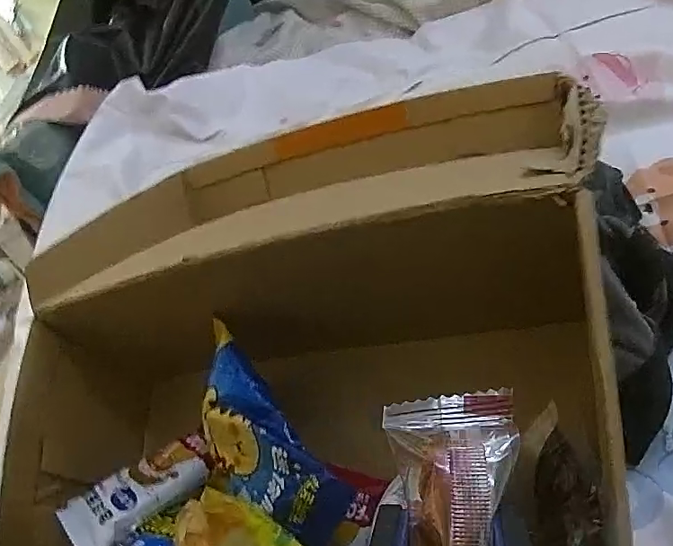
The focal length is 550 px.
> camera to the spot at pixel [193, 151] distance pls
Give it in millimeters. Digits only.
625
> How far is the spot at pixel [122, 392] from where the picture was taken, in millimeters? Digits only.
326
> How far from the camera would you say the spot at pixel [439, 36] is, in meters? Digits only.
0.720
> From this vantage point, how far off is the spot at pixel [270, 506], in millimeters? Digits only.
220
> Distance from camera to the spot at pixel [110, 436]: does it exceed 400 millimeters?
no
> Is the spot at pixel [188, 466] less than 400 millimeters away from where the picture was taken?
yes
